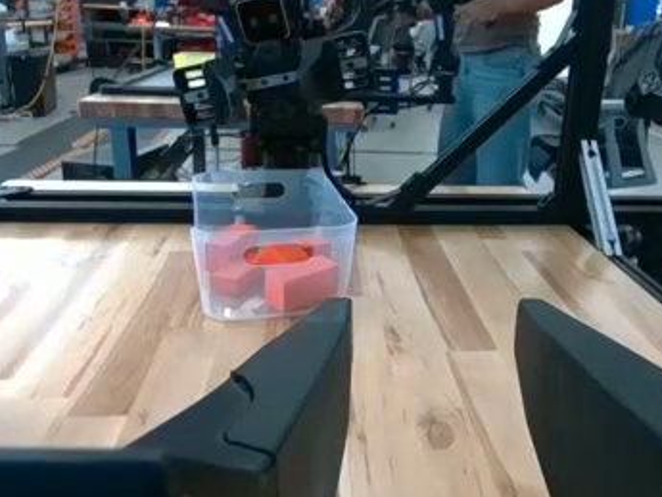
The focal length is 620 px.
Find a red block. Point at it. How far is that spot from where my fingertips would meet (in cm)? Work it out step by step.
Where the fingertips would meet: at (445, 331), depth ≈ 11.0 cm
Red block: at (300, 284), depth ≈ 54.1 cm
Forward = object depth - fingertip depth = 54.1 - 11.0 = 43.1 cm
Right of the fingertips ≈ -8.6 cm
Down from the fingertips ≈ 3.5 cm
Total distance = √(forward² + right² + down²) = √(43.1² + (-8.6)² + 3.5²) = 44.1 cm
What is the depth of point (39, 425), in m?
0.383
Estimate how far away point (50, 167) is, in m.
3.361
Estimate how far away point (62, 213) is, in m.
0.729
